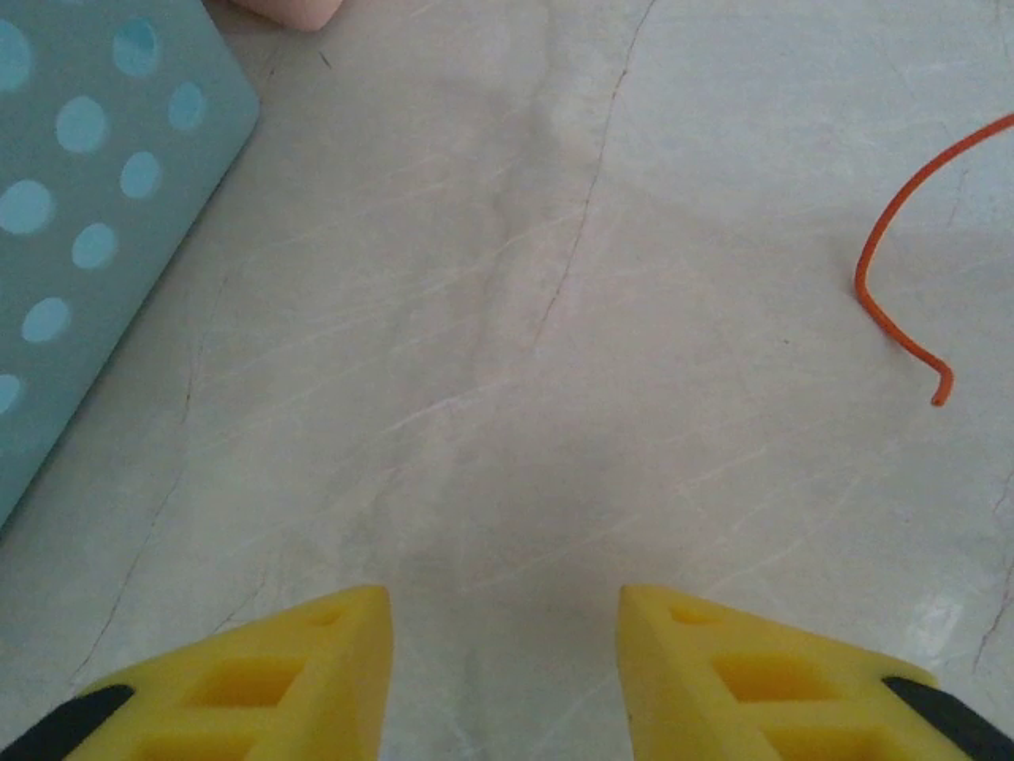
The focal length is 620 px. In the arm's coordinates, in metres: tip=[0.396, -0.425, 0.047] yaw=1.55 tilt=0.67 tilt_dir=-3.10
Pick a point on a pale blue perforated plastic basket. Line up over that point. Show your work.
Pale blue perforated plastic basket: pixel (129, 103)
Where the gripper would land: (508, 599)
Offset right in the image ≈ -0.058 m
Offset up in the image ≈ 0.078 m
Image right, in the arm's axes = (cos(yaw), sin(yaw)) = (cos(1.55), sin(1.55)) = (0.021, 1.000)
Image up, in the arm's axes = (-sin(yaw), cos(yaw)) = (-1.000, 0.021)
Move = offset right × image right + offset up × image up = -0.058 × (0.021, 1.000) + 0.078 × (-1.000, 0.021) = (-0.079, -0.056) m
Target = tip + move = (0.396, -0.425) + (-0.079, -0.056) = (0.317, -0.481) m
Distance to move = √((-0.079)² + (-0.056)²) = 0.097 m
Lined up to begin with (within 0.02 m)? 0.097 ≥ 0.02, so no
